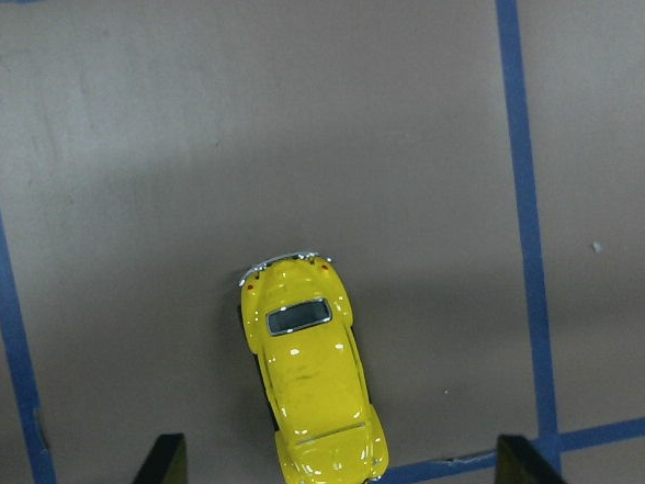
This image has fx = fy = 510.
Query: What's the depth to the car at (x=312, y=373)? [metres]
Result: Roughly 0.201 m.
Query: From the jaws, how far left or right is the car at (x=312, y=373)? [metres]
Result: 0.007 m to the left.
